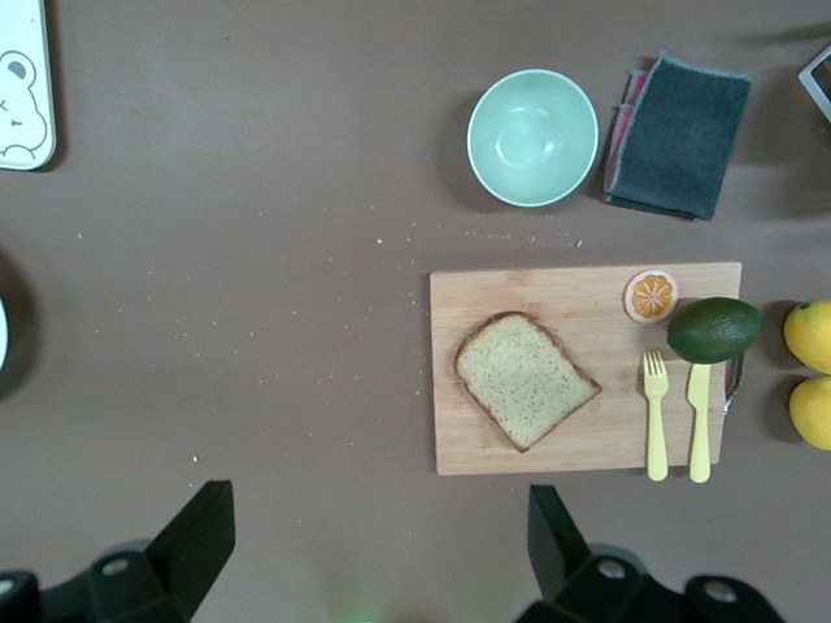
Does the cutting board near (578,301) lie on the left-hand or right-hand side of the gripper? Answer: right
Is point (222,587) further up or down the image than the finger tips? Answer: down
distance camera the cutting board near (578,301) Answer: ~21.1 inches
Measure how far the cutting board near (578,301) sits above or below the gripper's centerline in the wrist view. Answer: 1.1 inches up
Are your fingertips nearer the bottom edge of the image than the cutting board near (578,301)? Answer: yes
